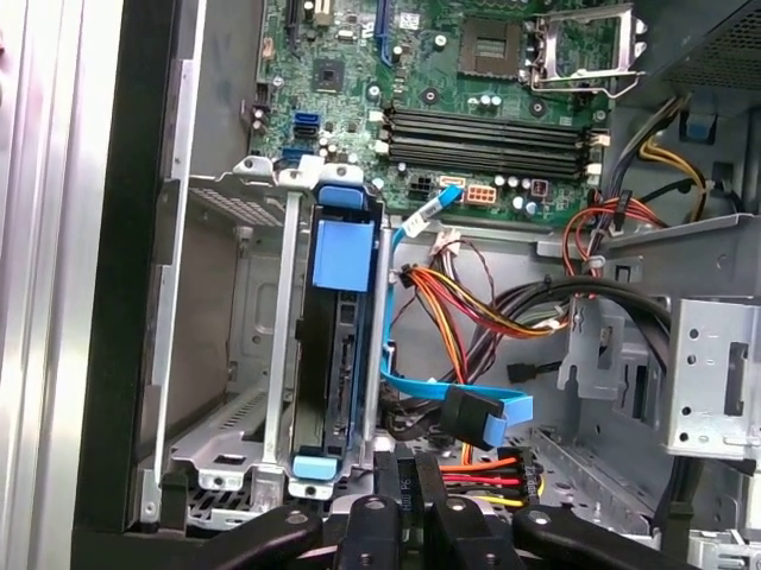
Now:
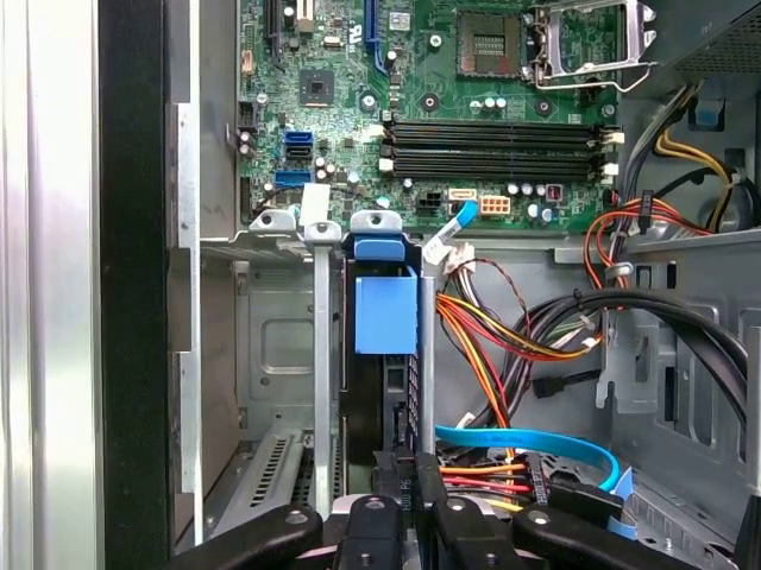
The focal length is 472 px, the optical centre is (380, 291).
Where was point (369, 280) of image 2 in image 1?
[331, 224]
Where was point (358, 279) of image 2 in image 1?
[321, 221]
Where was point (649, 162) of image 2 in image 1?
[635, 167]
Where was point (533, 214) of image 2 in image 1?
[518, 206]
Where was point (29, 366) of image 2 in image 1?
[50, 308]
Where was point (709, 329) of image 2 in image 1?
[659, 315]
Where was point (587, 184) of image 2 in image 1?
[574, 183]
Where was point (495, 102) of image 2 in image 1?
[490, 100]
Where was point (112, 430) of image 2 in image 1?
[99, 322]
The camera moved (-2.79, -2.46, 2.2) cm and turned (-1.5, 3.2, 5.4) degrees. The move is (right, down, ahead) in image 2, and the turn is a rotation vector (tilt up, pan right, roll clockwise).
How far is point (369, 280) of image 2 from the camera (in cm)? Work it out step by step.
Match in image 1: (331, 224)
Lens distortion: small
With the camera's turn undone = (331, 224) rotated by (1.5, -3.2, -5.4) degrees = (297, 217)
Disparity in x = 297 - 369 = -72 px
Pixels from centre = 297 - 380 = -83 px
Depth = (focal length * move right - pixels from centre * move ahead) / disparity = (472 * (-2.79) - (-83) * 2.2) / (-72) = (-1316.88 - (-182.6)) / (-72) = -1134.28 / (-72) = 15.8 cm
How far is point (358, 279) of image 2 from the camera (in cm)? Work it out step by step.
Match in image 1: (321, 221)
Lens distortion: small
With the camera's turn undone = (321, 221) rotated by (1.5, -3.2, -5.4) degrees = (287, 215)
Disparity in x = 287 - 358 = -71 px
Pixels from centre = 287 - 380 = -93 px
Depth = (focal length * move right - pixels from centre * move ahead) / disparity = (472 * (-2.79) - (-93) * 2.2) / (-71) = (-1316.88 - (-204.6)) / (-71) = -1112.28 / (-71) = 15.7 cm
